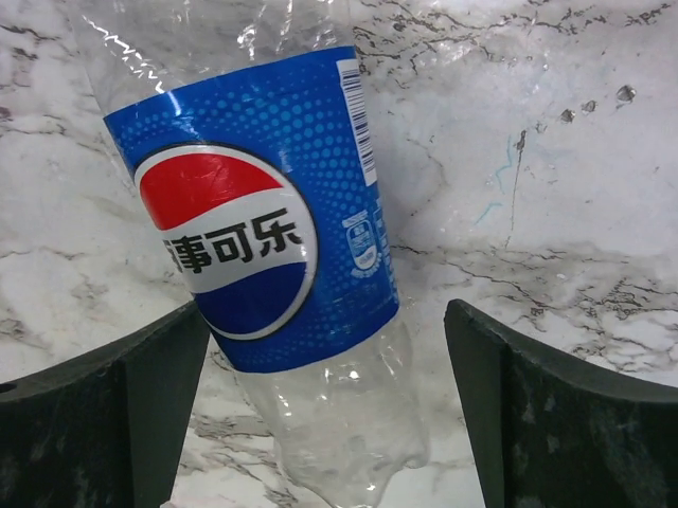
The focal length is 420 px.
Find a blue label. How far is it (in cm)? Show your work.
Location: (250, 163)
Edge pixels: (226, 76), (313, 361)
Size in pixels = √((313 − 226)² + (361 − 76)²) = 298 px
Actual size ≈ 7.3 cm
Depth = focal length × actual size ÷ size in pixels = 420 × 7.3 ÷ 298 = 10.3 cm
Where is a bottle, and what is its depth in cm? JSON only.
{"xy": [231, 103], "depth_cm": 9.0}
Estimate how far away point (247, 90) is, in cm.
9.0
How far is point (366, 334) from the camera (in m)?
0.115
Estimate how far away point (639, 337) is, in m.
0.179
